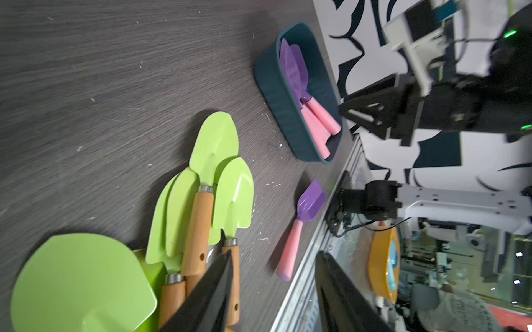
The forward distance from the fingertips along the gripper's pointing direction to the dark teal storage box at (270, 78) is 25.6 cm.
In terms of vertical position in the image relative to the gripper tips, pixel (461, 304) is further down.
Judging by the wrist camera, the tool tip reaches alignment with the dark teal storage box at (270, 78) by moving up.
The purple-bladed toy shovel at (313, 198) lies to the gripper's right.
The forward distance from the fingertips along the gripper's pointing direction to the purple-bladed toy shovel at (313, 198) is 26.8 cm.
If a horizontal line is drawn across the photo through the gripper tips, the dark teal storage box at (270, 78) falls above it.
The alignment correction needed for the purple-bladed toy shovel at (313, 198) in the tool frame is 9.5 cm right and 17.0 cm down.
